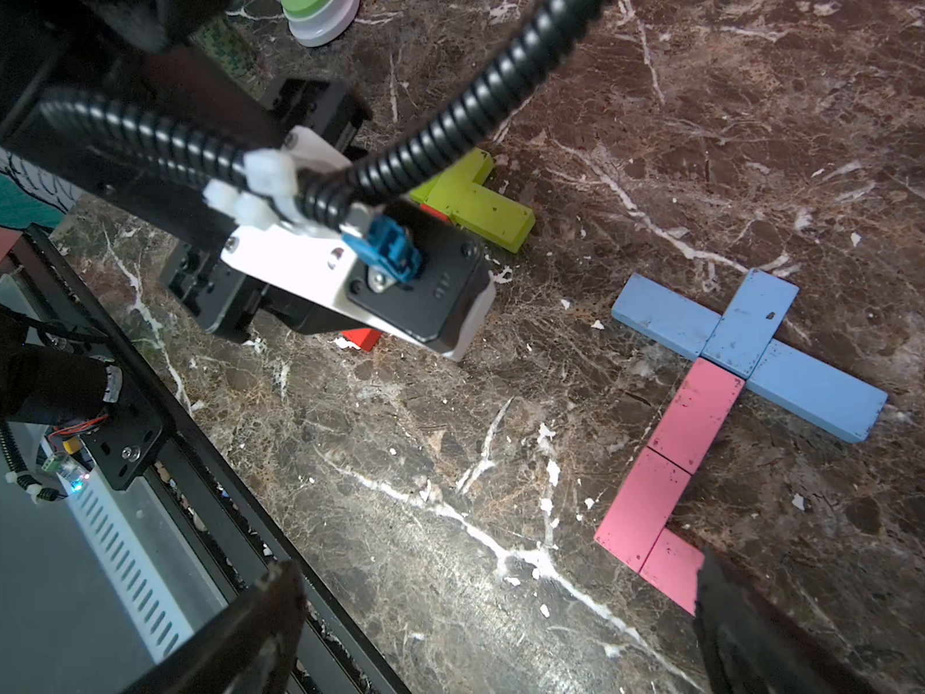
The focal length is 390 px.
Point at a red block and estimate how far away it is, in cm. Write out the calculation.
Position in the image: (673, 565)
Opposite edges: (663, 593), (694, 547)
Span in pixels = sqrt((694 - 663)^2 + (593 - 547)^2) = 55 px
Physical span ≈ 2.9 cm
Depth = focal length * physical span / span in pixels = 390 * 2.9 / 55 = 20.6 cm
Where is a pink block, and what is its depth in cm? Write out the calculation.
Position in the image: (707, 394)
Opposite edges: (670, 459), (721, 368)
Span in pixels = sqrt((721 - 670)^2 + (459 - 368)^2) = 104 px
Physical span ≈ 6.0 cm
Depth = focal length * physical span / span in pixels = 390 * 6.0 / 104 = 22.5 cm
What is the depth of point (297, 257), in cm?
11.9
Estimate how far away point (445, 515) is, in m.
0.270
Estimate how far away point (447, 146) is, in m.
0.082
